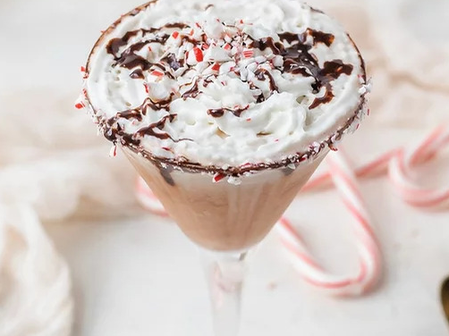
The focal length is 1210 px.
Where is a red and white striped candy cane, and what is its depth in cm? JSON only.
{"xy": [360, 231], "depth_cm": 58.0}
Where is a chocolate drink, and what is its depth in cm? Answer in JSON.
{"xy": [226, 103], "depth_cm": 41.8}
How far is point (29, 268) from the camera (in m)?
0.549
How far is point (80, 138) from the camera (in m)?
0.606
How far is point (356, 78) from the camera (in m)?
0.434
